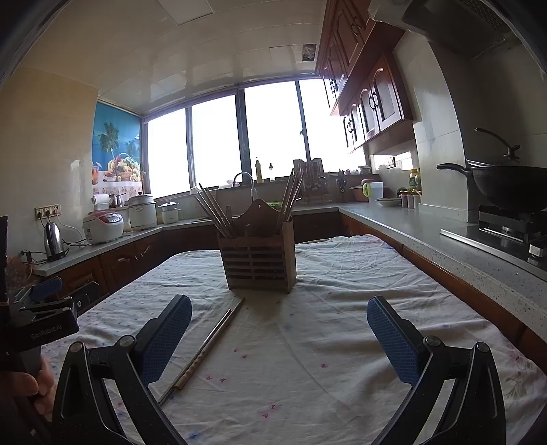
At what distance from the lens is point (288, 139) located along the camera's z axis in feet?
6.694

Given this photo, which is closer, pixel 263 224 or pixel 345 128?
pixel 263 224

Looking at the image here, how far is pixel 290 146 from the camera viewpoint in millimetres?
2051

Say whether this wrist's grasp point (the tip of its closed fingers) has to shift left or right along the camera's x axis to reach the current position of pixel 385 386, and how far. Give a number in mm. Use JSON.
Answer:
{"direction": "right", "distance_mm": 106}

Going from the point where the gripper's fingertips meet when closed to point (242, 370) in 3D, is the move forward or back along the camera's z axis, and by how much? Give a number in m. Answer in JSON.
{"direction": "forward", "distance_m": 0.078}

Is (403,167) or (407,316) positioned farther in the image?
(403,167)

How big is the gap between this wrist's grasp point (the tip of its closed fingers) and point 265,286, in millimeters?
295

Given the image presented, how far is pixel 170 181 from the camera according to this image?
222.8cm

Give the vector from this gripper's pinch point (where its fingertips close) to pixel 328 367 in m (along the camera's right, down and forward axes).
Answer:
(0.055, 0.111, 0.068)

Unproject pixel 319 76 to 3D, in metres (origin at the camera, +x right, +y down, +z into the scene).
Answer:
(0.453, -1.722, 1.793)

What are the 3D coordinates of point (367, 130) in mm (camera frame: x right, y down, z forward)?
(628, -735, 1261)

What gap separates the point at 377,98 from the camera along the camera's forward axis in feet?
3.141

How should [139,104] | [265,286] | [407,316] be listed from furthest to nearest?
[139,104] → [265,286] → [407,316]

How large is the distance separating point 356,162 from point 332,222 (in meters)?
0.985

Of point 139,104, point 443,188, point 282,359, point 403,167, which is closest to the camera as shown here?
point 282,359

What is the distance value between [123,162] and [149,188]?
52.1 centimetres

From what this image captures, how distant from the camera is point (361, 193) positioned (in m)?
1.667

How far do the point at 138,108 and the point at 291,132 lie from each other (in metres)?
1.940

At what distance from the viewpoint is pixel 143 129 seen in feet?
6.706

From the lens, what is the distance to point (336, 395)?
0.154 m

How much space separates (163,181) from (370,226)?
7.736 feet

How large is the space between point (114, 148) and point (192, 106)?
3.428ft

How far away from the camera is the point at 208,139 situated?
2.114 m

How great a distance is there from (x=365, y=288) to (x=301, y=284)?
13.1 cm

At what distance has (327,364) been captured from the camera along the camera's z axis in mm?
203

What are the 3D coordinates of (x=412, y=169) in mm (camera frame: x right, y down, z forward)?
(862, -420, 1110)

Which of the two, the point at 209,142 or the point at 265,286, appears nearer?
the point at 265,286
